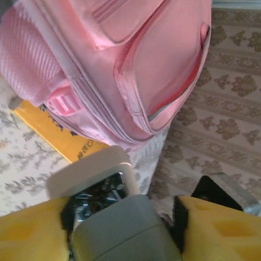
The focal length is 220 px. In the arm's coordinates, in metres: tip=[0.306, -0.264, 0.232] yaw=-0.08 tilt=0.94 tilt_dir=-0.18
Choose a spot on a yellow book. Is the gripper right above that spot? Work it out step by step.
Yellow book: at (54, 131)
Spot straight below the gripper: (124, 206)
Offset right in the image ~ 0.105 m (measured parallel to the ground, though from here the point appears left of the landing spot)
Offset up in the image ~ -0.089 m (measured parallel to the ground, though from here the point appears above the landing spot)
Image right, in the arm's axes = (cos(yaw), sin(yaw)) = (cos(-0.08), sin(-0.08)) = (0.997, -0.080)
Image up, in the arm's axes = (-sin(yaw), cos(yaw)) = (0.080, 0.997)
Move = offset right * image right + offset up * image up = 0.105 * (0.997, -0.080) + (-0.089) * (0.080, 0.997) = (0.098, -0.097) m
New position = tip + move = (0.306, -0.264) + (0.098, -0.097) = (0.404, -0.361) m
Distance to move = sqrt(0.098**2 + (-0.097)**2) = 0.138 m
Lined up (within 0.02 m)? 0.138 >= 0.02, so no
